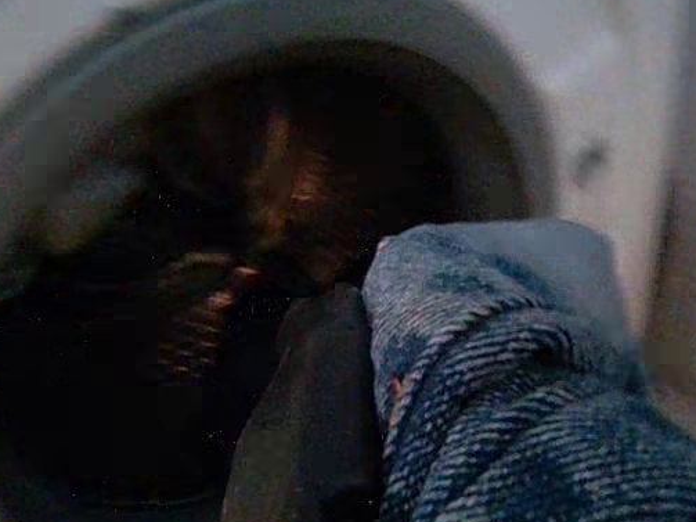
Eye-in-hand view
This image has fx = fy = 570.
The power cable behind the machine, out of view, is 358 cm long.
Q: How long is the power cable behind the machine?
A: The power cable is 358 cm long.
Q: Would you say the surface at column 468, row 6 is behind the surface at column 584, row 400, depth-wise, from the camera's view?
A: Yes.
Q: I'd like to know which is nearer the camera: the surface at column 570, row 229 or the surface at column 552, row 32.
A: The surface at column 570, row 229.
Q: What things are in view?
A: Blue denim garment, dark gripper finger, round opening, dark drum, pale machine front
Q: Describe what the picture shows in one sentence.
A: A piece of blue denim clothing is held up in front of the round, dark opening of what looks like a white front-loading washing machine, with a dark gripper finger beside it.
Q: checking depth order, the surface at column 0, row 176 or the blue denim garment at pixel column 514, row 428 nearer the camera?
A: The blue denim garment at pixel column 514, row 428.
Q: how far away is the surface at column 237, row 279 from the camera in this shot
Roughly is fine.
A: 76 centimetres.
